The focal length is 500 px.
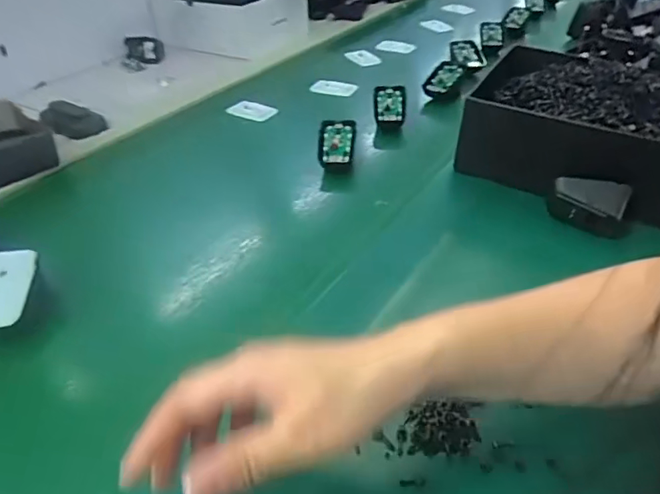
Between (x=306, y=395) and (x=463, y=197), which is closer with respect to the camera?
(x=306, y=395)

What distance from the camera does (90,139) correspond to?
2.154 feet

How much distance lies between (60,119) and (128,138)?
0.113 meters

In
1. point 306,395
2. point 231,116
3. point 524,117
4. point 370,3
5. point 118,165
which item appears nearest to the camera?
point 306,395

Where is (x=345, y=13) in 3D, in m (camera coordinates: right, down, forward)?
(0.032, -0.497, 1.063)

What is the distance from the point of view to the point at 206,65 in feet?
3.054

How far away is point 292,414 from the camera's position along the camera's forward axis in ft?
0.728

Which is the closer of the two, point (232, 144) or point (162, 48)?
point (232, 144)

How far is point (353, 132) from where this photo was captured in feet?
1.957

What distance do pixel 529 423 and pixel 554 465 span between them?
2.7 cm

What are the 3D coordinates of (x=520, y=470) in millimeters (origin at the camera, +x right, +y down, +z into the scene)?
(115, 135, 303)

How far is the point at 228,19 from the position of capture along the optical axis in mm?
851

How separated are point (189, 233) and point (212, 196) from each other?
0.215ft

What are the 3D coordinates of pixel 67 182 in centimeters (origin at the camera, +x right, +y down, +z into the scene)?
(-31.8, -7.8, 60.7)

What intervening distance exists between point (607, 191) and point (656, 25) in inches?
20.26

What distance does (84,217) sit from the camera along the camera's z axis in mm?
645

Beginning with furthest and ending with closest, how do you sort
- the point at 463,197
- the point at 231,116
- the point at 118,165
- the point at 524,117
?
1. the point at 231,116
2. the point at 118,165
3. the point at 463,197
4. the point at 524,117

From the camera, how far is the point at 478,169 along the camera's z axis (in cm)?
54.5

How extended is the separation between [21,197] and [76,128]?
5.28 inches

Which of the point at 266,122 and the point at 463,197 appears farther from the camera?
the point at 266,122

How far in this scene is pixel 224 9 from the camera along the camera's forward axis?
0.841 metres

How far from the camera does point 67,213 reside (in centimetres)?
62.9

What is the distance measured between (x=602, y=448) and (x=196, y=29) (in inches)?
33.95
